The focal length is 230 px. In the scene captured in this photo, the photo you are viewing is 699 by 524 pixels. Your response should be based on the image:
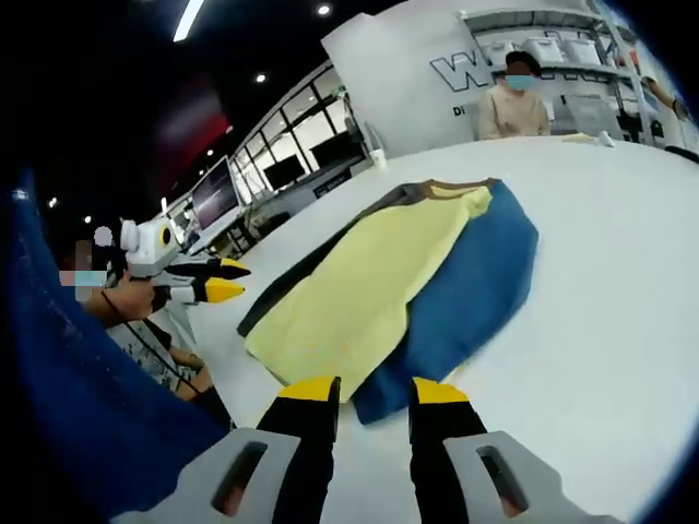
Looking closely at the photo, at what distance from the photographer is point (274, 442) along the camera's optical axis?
0.053 metres

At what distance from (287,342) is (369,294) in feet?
0.346

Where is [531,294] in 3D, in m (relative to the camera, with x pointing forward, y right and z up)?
(0.166, 0.149, -0.019)

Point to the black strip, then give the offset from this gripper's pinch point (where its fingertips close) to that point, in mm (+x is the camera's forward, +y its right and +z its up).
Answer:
(295, 278), offset (228, -119, 46)

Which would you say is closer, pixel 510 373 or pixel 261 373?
pixel 510 373

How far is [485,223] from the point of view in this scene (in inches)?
9.68

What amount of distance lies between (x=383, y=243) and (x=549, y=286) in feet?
0.774

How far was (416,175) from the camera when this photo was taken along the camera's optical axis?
657 millimetres

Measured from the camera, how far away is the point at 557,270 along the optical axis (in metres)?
0.168

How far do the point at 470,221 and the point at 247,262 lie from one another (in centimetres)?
60.0

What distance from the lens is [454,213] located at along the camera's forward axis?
290mm

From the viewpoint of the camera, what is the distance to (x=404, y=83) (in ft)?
6.413

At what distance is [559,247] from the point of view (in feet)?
0.614

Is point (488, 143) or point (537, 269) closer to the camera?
point (537, 269)

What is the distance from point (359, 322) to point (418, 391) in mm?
118

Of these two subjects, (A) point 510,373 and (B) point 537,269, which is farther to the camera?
(B) point 537,269

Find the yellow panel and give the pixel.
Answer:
(360, 278)

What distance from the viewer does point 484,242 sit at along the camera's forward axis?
22.4 cm

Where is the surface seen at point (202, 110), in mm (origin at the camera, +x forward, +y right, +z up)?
(521, -583, 589)
